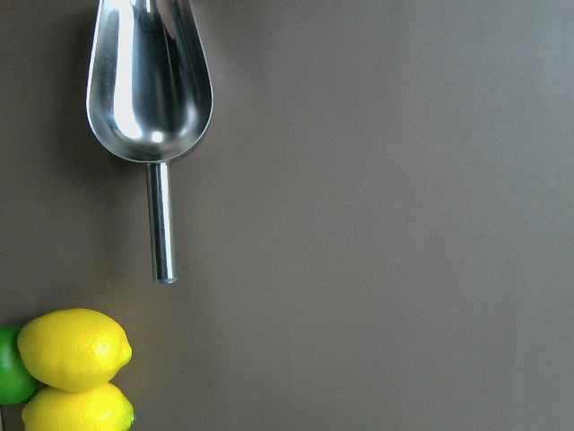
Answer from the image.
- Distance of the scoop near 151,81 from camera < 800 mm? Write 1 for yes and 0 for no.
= 1
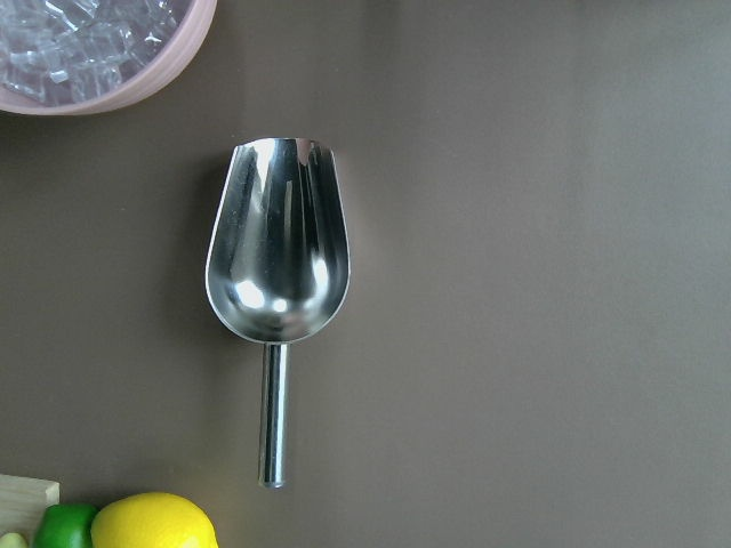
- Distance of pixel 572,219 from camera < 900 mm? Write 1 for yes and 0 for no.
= 1
